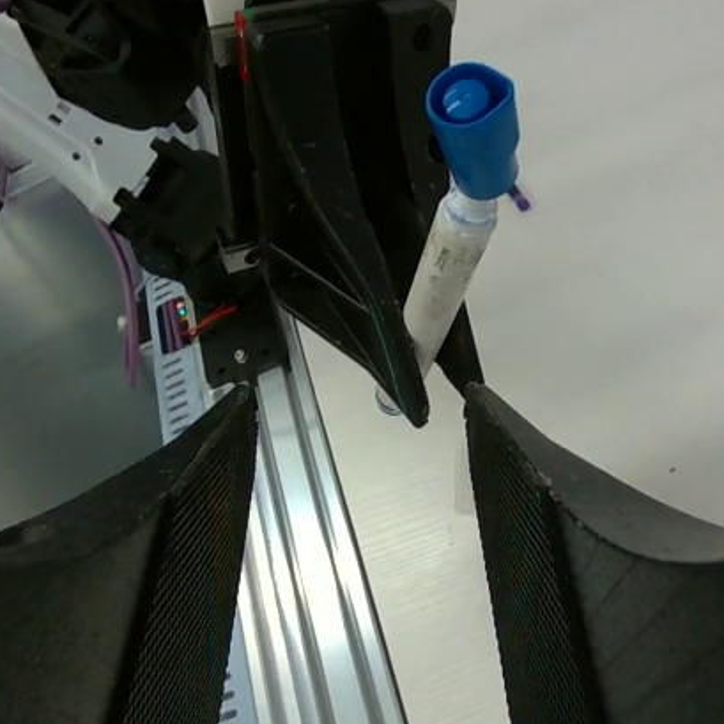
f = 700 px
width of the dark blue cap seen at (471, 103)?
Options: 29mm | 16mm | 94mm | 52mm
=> 16mm
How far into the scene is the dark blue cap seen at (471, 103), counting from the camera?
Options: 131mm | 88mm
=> 131mm
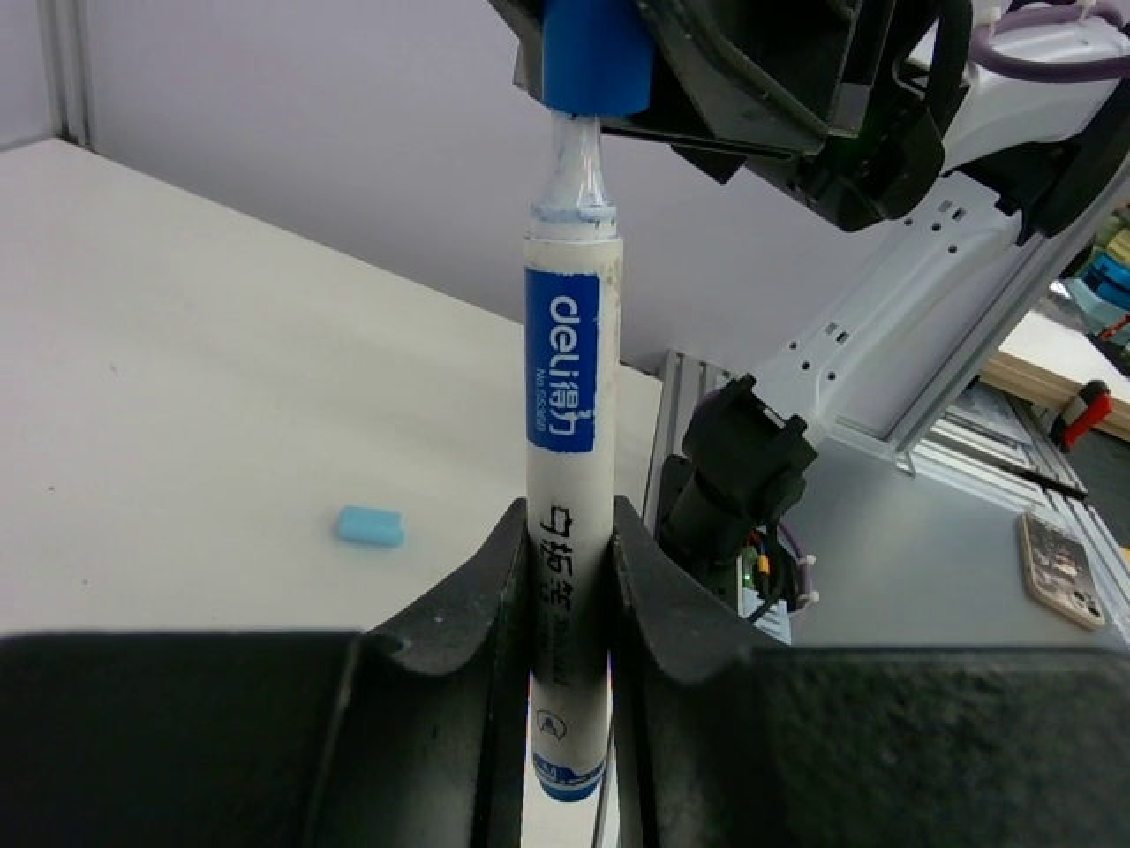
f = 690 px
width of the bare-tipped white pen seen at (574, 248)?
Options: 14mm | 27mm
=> 14mm
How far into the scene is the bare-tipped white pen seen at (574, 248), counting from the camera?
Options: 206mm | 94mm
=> 94mm
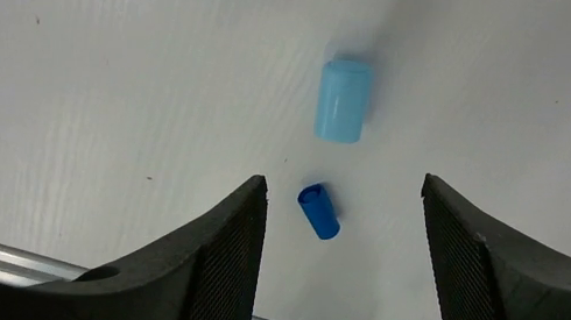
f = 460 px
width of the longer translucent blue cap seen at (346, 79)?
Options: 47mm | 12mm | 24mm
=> 24mm
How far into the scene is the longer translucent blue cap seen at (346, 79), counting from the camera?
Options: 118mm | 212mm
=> 212mm
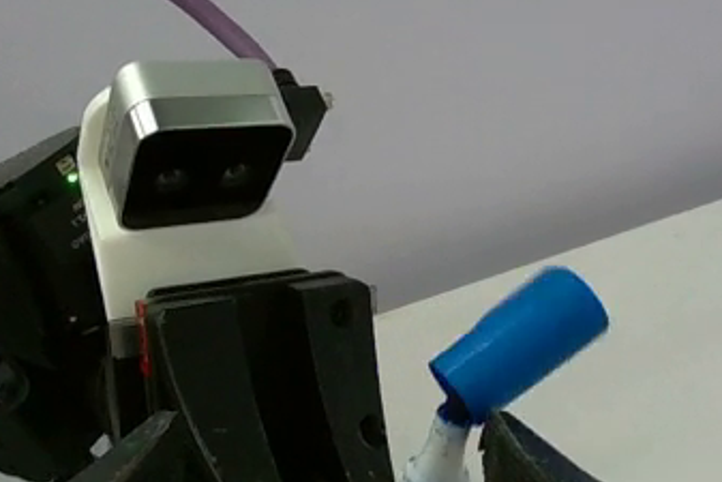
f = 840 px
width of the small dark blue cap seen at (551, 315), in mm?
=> 14mm.
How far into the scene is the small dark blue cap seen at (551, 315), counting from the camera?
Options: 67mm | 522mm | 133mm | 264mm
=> 133mm
